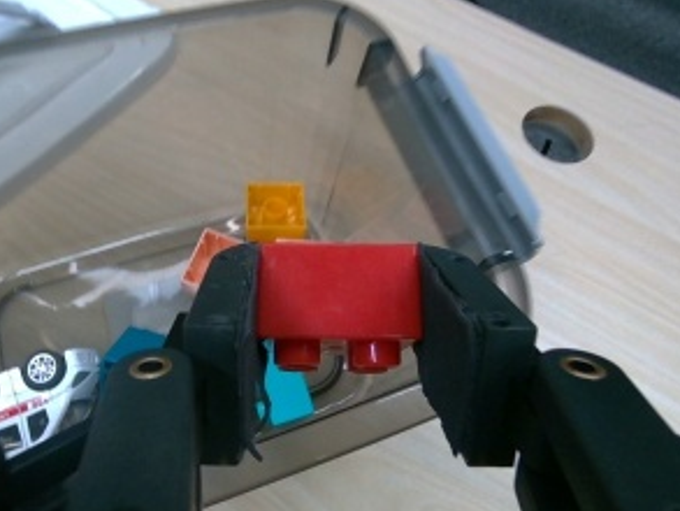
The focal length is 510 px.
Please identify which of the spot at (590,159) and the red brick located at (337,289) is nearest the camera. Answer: red brick located at (337,289)
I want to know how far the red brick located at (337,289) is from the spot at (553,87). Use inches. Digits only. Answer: 13.6
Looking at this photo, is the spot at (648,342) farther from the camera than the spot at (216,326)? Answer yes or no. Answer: yes
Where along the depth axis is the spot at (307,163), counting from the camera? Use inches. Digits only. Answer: 10.6
